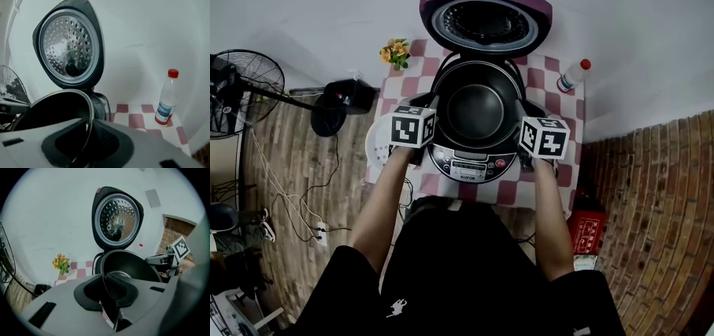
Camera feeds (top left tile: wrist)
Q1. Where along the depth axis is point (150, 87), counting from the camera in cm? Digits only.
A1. 33.7

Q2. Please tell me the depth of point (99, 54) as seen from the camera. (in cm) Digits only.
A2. 16.0

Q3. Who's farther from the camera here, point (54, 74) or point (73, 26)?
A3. point (54, 74)

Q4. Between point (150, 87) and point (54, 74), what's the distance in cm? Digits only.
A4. 43.6

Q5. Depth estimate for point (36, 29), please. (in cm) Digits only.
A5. 13.1

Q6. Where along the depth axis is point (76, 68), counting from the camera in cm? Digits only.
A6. 20.5

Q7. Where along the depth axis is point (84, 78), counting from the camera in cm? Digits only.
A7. 21.0

